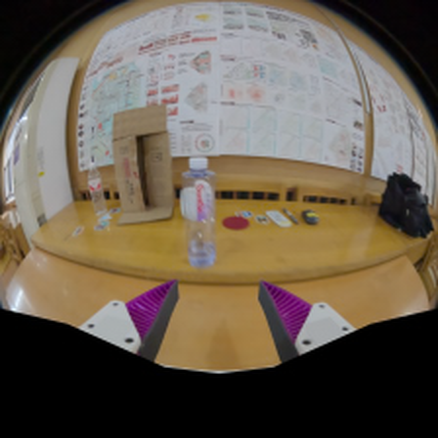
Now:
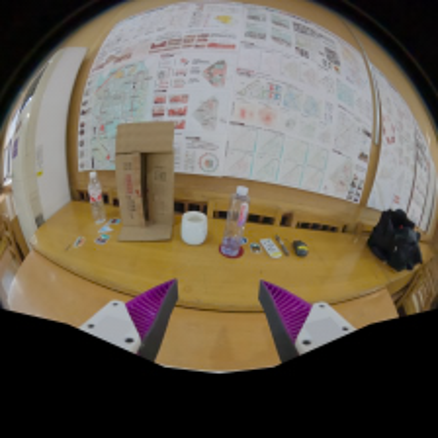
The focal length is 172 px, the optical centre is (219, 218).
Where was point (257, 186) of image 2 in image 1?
[256, 162]
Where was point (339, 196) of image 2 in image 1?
[342, 166]
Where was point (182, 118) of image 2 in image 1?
[175, 105]
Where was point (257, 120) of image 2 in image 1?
[246, 98]
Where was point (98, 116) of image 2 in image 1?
[96, 116]
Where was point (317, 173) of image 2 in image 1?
[315, 143]
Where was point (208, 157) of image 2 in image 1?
[203, 138]
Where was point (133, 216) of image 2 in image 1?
[133, 200]
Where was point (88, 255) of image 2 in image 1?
[86, 240]
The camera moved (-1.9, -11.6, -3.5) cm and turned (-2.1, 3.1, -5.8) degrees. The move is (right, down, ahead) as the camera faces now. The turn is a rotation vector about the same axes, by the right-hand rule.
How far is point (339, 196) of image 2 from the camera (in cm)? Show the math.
Same point in image 1: (342, 166)
Lens distortion: too large to triangulate
Depth by eye ≈ 75.8 cm
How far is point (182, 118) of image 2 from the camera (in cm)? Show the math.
Same point in image 1: (175, 105)
Lens distortion: too large to triangulate
Depth by eye ≈ 61.9 cm
